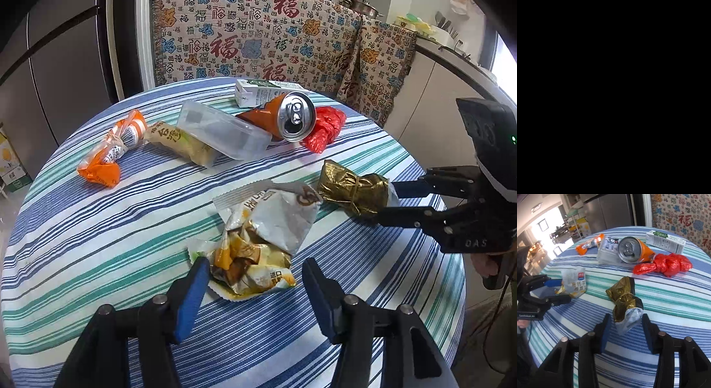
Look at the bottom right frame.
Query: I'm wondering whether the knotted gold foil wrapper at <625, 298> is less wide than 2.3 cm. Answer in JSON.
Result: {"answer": false}
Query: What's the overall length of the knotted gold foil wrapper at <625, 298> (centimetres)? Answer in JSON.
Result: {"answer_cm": 6.7}
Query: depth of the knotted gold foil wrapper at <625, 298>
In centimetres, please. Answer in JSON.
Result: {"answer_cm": 11.2}
